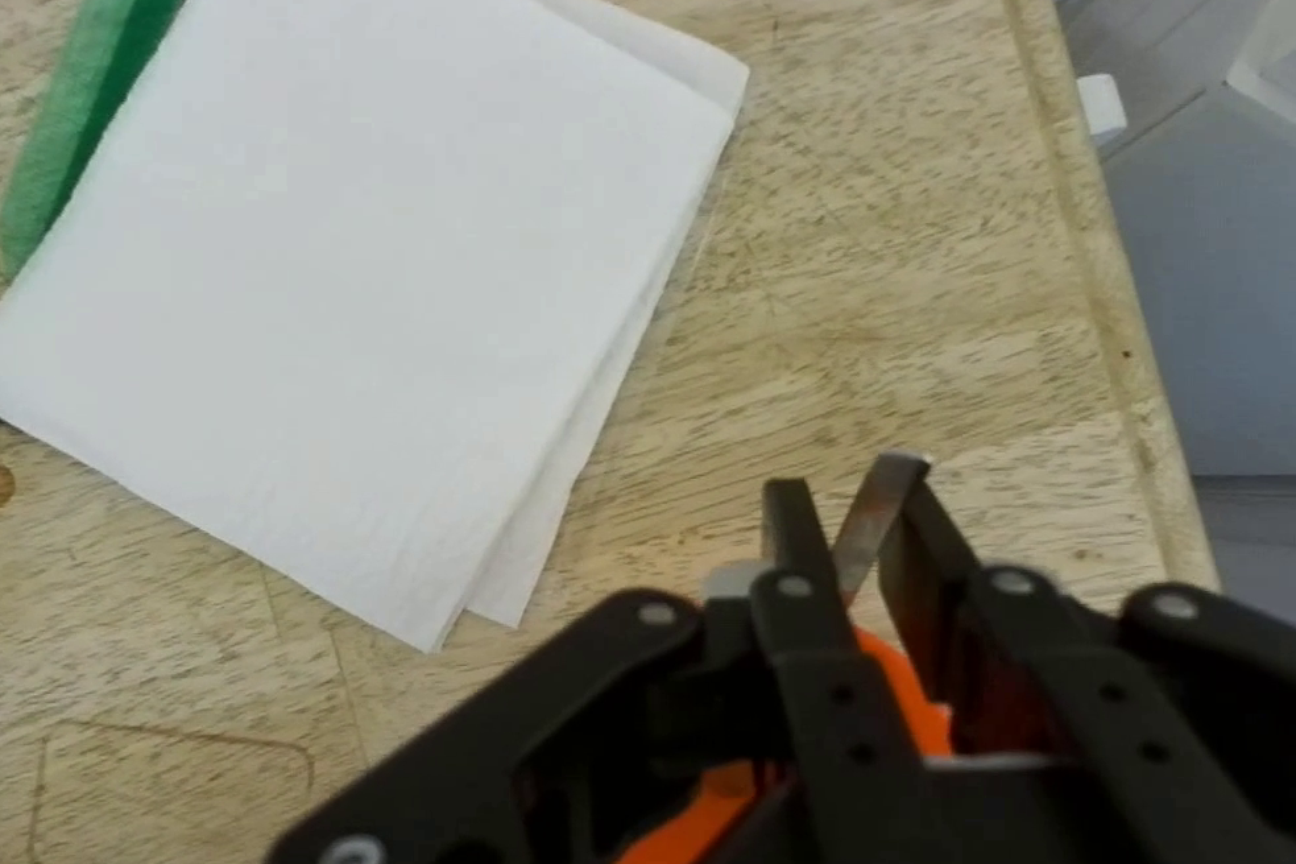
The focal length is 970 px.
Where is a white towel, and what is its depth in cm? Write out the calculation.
Position in the image: (313, 331)
Edges: (114, 121), (621, 375)
Apparent span = sqrt((621 - 114)^2 + (375 - 121)^2) = 567 px
True span ≈ 15.0 cm
Distance from the camera = focal length * true span / apparent span = 970 * 15.0 / 567 = 25.7 cm
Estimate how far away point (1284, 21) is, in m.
0.333
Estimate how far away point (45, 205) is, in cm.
25.9
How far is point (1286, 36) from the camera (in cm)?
33.1
